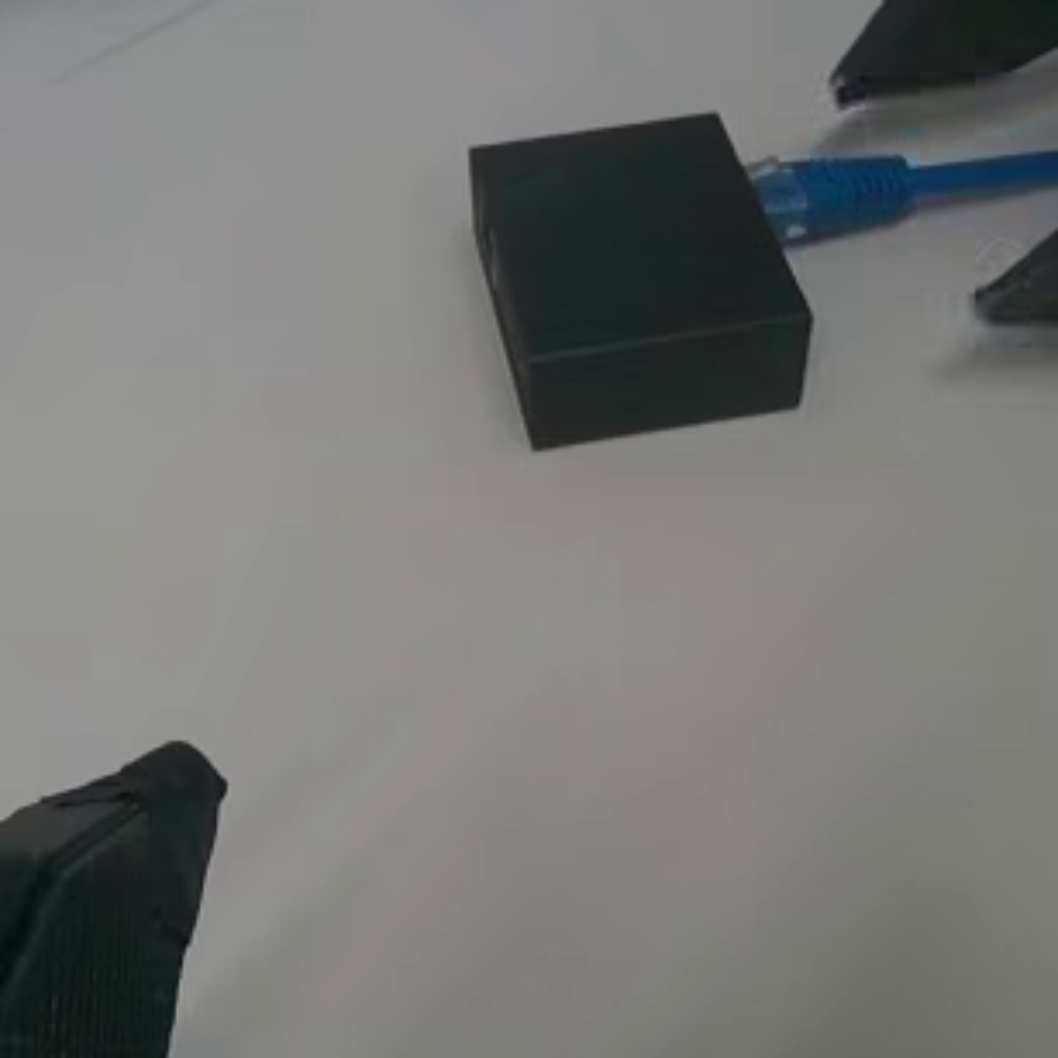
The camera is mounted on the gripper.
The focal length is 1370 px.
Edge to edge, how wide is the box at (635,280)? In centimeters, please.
roughly 4.5 cm
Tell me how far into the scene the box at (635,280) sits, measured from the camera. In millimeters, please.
roughly 204 mm
